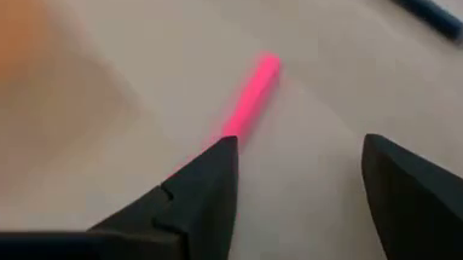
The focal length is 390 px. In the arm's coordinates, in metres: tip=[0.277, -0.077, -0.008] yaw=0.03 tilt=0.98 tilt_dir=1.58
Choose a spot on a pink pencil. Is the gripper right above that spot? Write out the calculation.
Pink pencil: at (250, 94)
Spot straight below the gripper: (295, 166)
Offset right in the picture ≈ -0.014 m
Offset up in the picture ≈ 0.025 m
Picture right, in the arm's axes = (cos(yaw), sin(yaw)) = (cos(0.03), sin(0.03)) = (1.000, 0.030)
Picture up, in the arm's axes = (-sin(yaw), cos(yaw)) = (-0.030, 1.000)
Move = offset right × picture right + offset up × picture up = -0.014 × (1.000, 0.030) + 0.025 × (-0.030, 1.000) = (-0.015, 0.025) m
Goal = tip + move = (0.277, -0.077) + (-0.015, 0.025) = (0.262, -0.052) m
Distance to move = √((-0.015)² + 0.025²) = 0.029 m
Lined up (within 0.02 m)? 0.029 ≥ 0.02, so no
